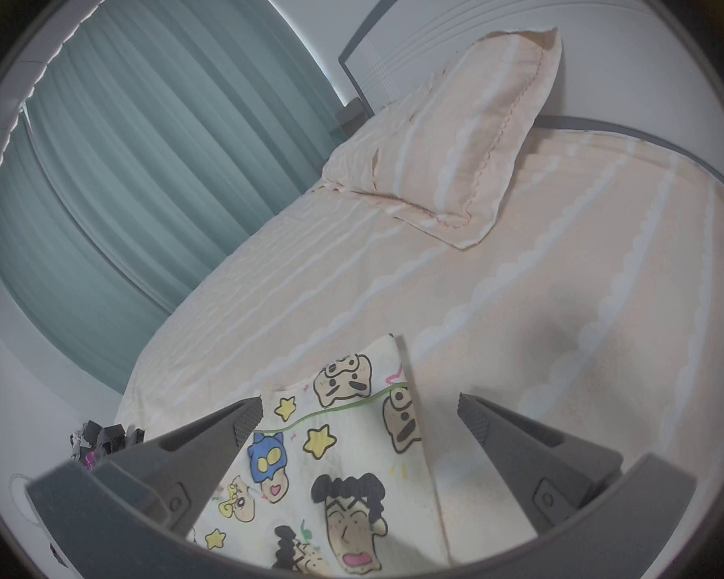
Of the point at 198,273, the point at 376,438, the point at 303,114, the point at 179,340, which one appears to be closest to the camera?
the point at 376,438

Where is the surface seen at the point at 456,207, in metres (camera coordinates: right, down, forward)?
(0.106, -0.092, 0.216)

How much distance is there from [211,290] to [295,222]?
0.40 metres

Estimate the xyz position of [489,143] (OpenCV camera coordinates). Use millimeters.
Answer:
(156, -179, 201)

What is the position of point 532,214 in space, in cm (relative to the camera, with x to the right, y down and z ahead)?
(17.5, -7.8, 17.3)

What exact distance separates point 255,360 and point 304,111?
1.38m

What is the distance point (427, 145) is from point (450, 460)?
0.30 m

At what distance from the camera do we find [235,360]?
0.834 feet

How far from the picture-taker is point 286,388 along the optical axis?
175 mm

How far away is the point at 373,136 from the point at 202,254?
48.15 inches

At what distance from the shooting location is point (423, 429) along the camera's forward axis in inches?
4.15

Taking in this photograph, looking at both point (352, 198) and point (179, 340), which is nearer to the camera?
point (352, 198)

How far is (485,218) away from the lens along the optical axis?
19.1cm

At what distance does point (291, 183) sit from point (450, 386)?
1318mm

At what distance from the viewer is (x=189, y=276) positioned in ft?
3.63

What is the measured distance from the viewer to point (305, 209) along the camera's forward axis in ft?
1.98

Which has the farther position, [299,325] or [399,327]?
[299,325]

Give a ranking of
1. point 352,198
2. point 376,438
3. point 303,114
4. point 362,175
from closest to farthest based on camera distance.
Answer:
point 376,438, point 362,175, point 352,198, point 303,114

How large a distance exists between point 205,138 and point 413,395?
1.43 m

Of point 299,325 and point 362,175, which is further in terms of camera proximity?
point 362,175

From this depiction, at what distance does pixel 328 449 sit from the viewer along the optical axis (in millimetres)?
112

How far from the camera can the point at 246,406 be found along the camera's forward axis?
75 millimetres

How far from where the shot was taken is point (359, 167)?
386 mm
